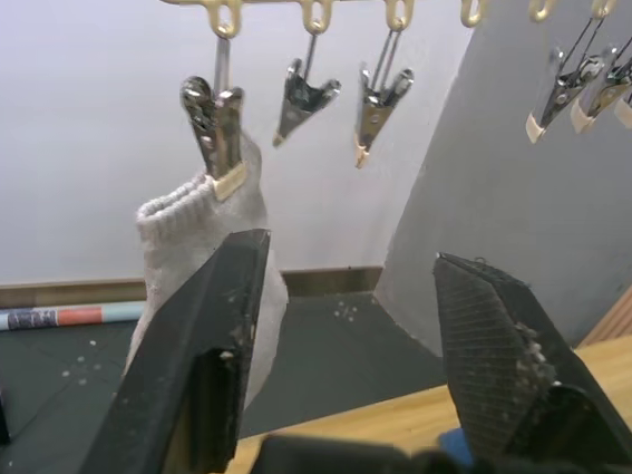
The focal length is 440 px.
I'd like to know which is nearer the camera: pixel x=590, y=400 or pixel x=188, y=94.
=> Going with pixel x=590, y=400.
Need the closer of pixel x=490, y=322 and pixel x=65, y=303 to the camera.
=> Pixel x=490, y=322, by the look of it.
what is distance of pixel x=32, y=409 to the camera
=> 0.859m or so.
If I drew a straight line from pixel x=490, y=322 to pixel x=65, y=303, how long would it be?
=> It comes to 1.118m.
Which is the more distant of pixel x=211, y=153 and pixel x=239, y=277?
=> Looks like pixel x=211, y=153.
Checking: how far is pixel x=188, y=94 from pixel x=239, y=277?
=> Just about 0.092m.
